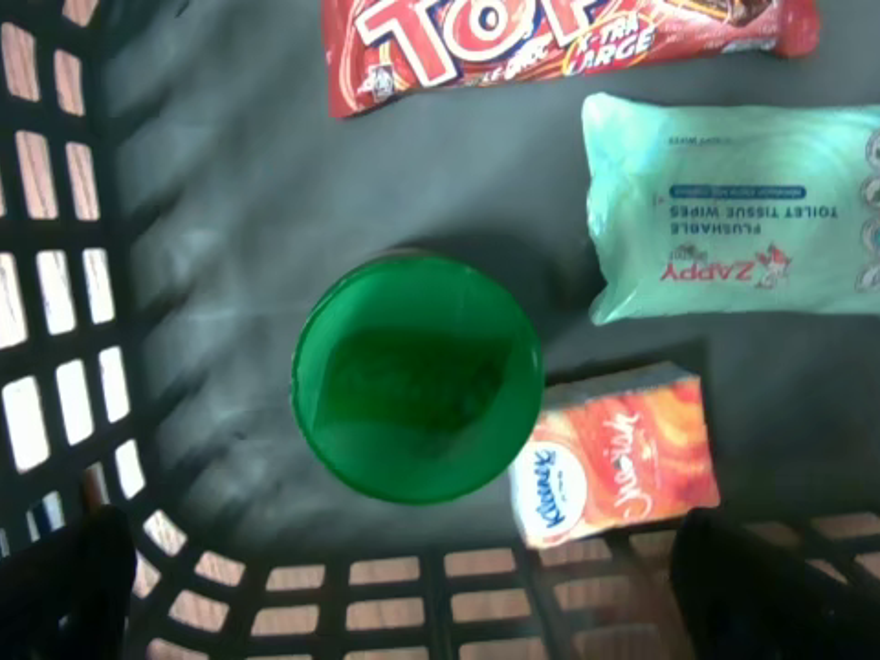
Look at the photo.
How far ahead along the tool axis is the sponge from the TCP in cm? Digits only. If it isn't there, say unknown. unknown
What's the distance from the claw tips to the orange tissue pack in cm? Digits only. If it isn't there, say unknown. 14.7
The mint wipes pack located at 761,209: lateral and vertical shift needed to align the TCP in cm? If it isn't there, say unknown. 13.0 right, then 1.8 up
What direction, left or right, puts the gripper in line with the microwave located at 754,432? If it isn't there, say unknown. unknown
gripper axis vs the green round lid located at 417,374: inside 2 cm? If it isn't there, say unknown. Yes.
